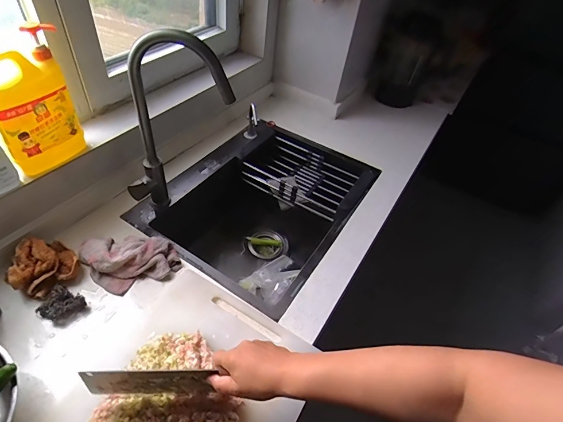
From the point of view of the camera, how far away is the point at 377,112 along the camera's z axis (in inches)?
57.27

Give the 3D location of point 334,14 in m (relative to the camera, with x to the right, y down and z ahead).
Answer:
(0.170, -0.642, 1.124)

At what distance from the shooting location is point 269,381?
42.8cm

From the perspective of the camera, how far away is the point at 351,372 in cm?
41.1

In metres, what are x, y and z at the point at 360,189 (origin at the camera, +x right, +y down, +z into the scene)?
(0.255, -0.070, 1.132)

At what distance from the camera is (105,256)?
2.238 ft

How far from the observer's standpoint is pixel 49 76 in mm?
627

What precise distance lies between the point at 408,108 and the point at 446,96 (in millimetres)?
168

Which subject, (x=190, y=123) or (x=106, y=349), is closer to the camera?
(x=106, y=349)

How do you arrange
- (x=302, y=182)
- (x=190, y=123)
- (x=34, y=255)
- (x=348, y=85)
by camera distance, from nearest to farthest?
(x=34, y=255) → (x=190, y=123) → (x=302, y=182) → (x=348, y=85)

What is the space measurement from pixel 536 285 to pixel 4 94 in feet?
7.421

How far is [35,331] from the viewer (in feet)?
1.990

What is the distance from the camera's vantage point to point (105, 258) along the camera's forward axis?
68.0cm

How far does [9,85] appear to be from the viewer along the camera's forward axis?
577mm

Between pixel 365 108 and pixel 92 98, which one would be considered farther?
pixel 365 108

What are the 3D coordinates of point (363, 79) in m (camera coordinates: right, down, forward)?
(0.333, -0.539, 1.418)

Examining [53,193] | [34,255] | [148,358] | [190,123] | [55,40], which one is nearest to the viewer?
[148,358]

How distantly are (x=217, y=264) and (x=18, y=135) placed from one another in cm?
62.7

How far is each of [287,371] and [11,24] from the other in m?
0.843

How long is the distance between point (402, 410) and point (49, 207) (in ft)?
2.880

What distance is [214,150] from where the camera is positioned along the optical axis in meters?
1.112

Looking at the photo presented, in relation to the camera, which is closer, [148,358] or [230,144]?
[148,358]

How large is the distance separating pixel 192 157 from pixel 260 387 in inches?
31.47
